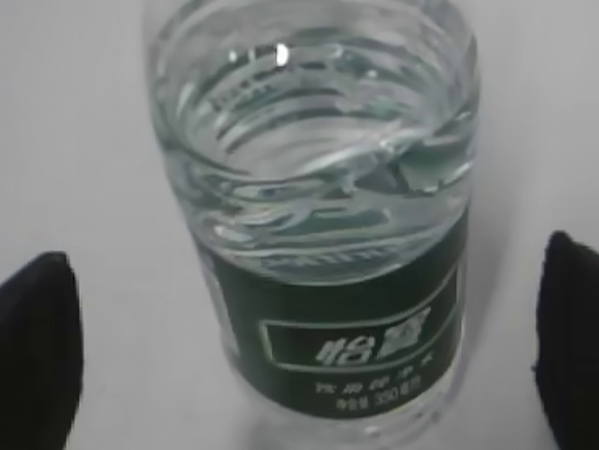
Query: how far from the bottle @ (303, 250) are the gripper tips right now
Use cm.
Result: 1.6 centimeters
